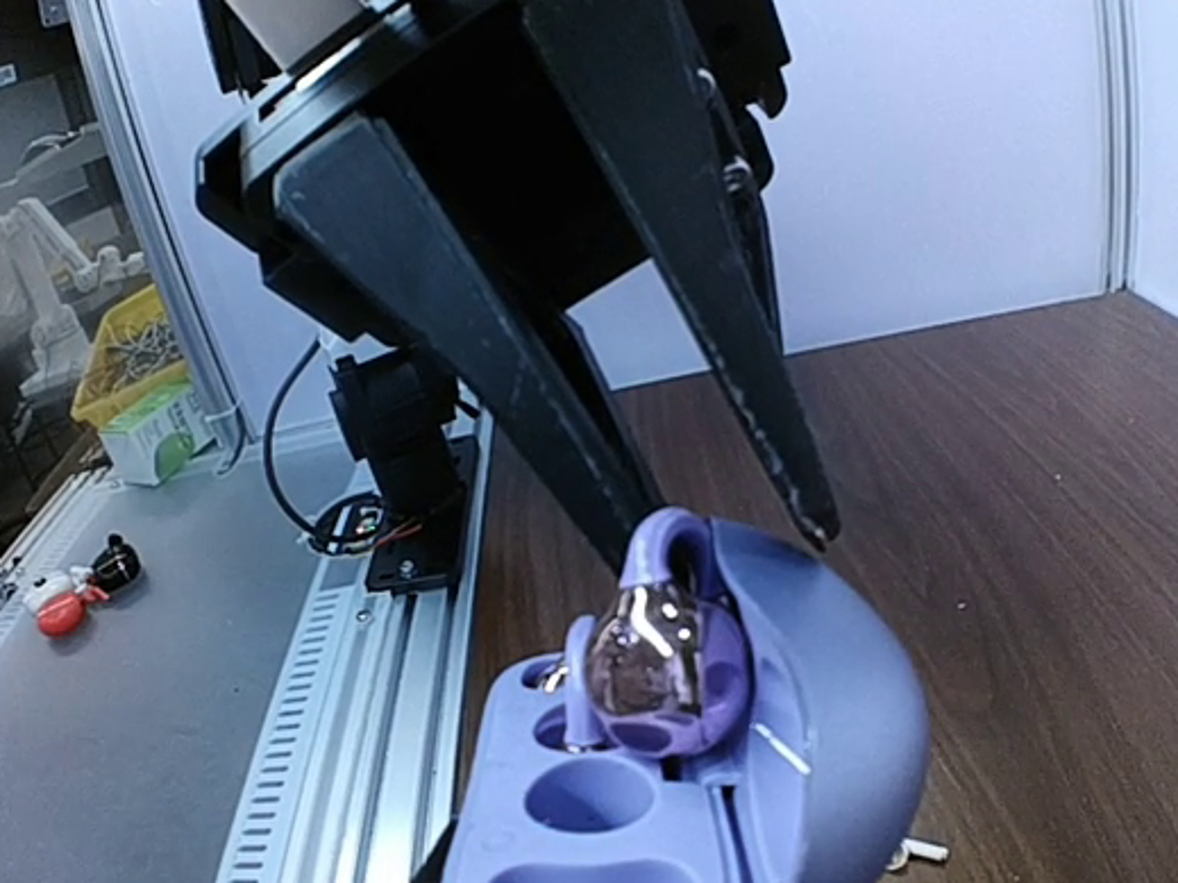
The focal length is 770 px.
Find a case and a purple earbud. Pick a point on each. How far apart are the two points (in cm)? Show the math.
Case: pixel (604, 870), depth ≈ 6.1 cm
Purple earbud: pixel (666, 666), depth ≈ 7.6 cm
Offset in the image plane ≈ 1.6 cm
Depth offset = 7.6 − 6.1 = 1.5 cm
Straight-line distance = √(offset in the image plane² + depth offset²) = √(1.6² + 1.5²) = 2.2 cm
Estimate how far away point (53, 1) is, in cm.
62.5
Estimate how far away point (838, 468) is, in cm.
53.6
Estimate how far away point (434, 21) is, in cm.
9.8
